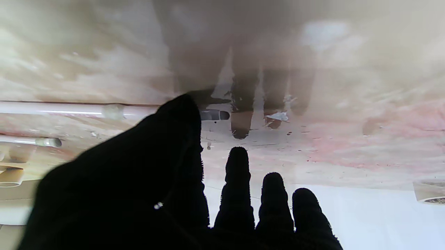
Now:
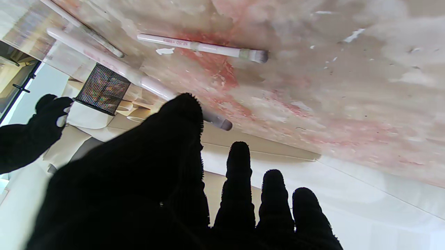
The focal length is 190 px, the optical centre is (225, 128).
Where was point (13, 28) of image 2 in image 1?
out of view
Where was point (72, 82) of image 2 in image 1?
out of view
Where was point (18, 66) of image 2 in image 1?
out of view
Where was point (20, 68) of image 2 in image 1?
out of view
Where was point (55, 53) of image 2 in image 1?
out of view
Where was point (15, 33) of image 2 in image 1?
out of view
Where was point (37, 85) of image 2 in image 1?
out of view
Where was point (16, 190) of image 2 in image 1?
out of view
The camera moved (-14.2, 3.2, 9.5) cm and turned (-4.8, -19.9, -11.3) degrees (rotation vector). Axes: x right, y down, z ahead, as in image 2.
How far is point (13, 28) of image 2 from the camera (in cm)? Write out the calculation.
Same point in image 1: out of view, so can't triangulate
Depth ≈ 40.8 cm
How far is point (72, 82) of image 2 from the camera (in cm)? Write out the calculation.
Same point in image 1: out of view, so can't triangulate
Depth ≈ 87.8 cm
